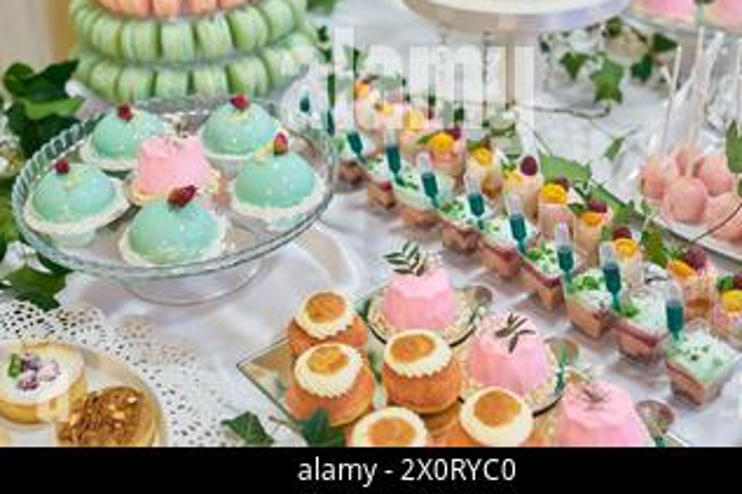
**Which is of larger size, the glass cake stand at [195, 272] or the cupcake at [174, 232]? Answer in a sentence.**
That would be the glass cake stand.

**what depth is the glass cake stand at [195, 272] at
Roughly is fine. Tell me briefly.**
Maybe 1.4 m.

